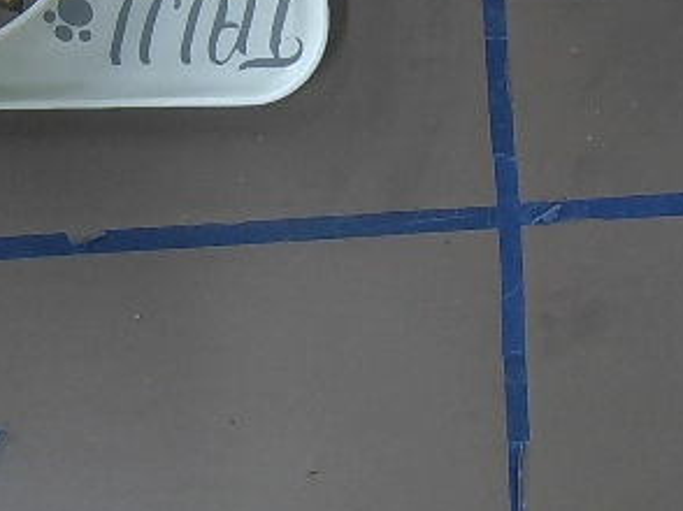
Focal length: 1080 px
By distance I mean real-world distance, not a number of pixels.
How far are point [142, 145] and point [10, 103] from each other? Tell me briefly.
~5.5 cm

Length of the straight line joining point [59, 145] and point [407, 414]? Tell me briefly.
Roughly 18.8 cm.

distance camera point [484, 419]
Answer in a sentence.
The depth is 47.6 cm.

